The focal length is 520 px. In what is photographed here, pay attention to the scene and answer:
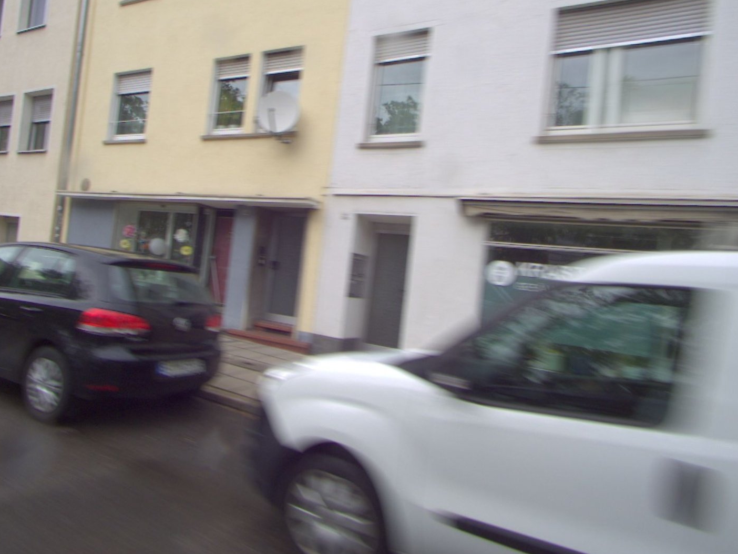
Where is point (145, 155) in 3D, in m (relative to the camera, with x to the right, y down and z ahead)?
(-4.76, -2.49, 10.64)

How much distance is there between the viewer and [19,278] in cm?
473

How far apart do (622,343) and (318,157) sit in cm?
730

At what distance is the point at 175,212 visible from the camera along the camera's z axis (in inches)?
424

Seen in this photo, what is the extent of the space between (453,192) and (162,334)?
4.86 metres

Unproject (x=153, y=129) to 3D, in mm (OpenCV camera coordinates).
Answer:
(-4583, -3000, 10603)

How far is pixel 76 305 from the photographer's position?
13.5ft

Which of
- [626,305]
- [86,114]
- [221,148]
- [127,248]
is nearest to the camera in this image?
[626,305]

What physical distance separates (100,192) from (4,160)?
4531mm

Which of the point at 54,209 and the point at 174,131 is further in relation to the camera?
the point at 54,209

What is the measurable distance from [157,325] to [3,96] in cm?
1269

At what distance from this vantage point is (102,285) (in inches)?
163

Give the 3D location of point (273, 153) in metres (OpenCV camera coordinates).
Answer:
(-1.74, -2.14, 9.21)

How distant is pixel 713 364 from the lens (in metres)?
2.02

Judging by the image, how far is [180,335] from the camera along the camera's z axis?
4538 millimetres

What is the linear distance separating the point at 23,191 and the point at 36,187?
1.98 feet

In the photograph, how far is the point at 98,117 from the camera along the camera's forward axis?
37.3 feet

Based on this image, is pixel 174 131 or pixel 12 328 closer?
pixel 12 328

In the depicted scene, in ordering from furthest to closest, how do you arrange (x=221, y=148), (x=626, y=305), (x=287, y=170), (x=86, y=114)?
(x=86, y=114) → (x=221, y=148) → (x=287, y=170) → (x=626, y=305)

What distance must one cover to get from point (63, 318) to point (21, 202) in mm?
10488

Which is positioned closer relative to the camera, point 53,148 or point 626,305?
point 626,305

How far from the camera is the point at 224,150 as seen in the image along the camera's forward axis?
9.71 metres

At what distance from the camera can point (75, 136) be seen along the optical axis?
37.9 feet
